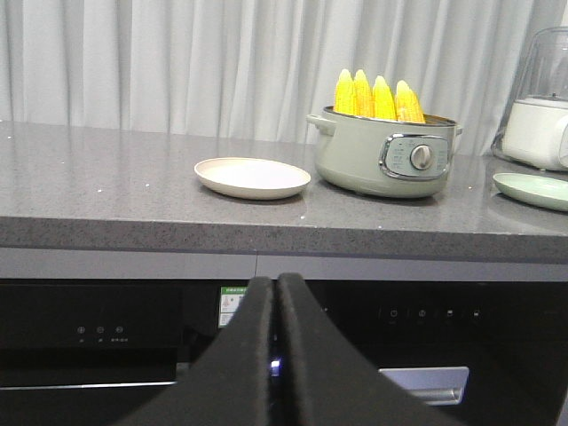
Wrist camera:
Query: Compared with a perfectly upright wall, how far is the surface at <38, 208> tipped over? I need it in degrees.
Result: About 90 deg
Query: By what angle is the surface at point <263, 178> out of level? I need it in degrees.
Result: About 6 deg
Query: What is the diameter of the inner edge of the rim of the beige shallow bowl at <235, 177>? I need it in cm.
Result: About 18.3 cm
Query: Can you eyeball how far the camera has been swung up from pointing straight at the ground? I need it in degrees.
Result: About 70 deg
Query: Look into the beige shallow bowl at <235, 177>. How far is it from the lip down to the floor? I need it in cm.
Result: About 2.1 cm
